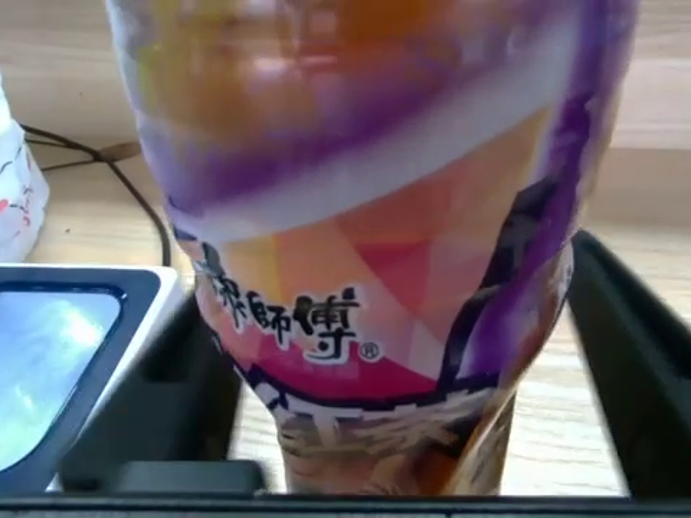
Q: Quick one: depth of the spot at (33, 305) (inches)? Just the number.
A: 7.3
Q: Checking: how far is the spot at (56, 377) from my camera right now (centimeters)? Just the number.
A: 16.0
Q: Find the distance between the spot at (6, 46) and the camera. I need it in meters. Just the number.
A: 0.479
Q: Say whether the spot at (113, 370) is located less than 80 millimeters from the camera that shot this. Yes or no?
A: No.
